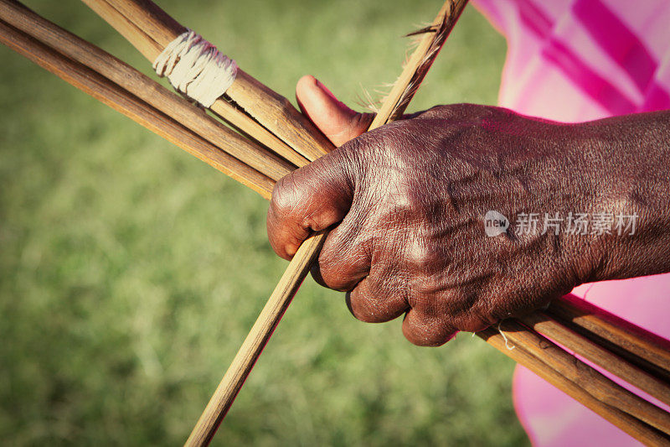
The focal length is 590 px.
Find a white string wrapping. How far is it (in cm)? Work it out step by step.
Position in the image: (196, 68)
Edge pixels: (163, 49), (229, 86)
Size in pixels = sqrt((229 - 163)^2 + (86 - 49)^2) = 76 px
Real size: about 3.3 cm
Distance = focal length * real size / size in pixels = 590 * 3.3 / 76 = 25.6 cm
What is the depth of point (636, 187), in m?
0.24
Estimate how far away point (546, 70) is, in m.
0.35
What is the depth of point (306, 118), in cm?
28.0
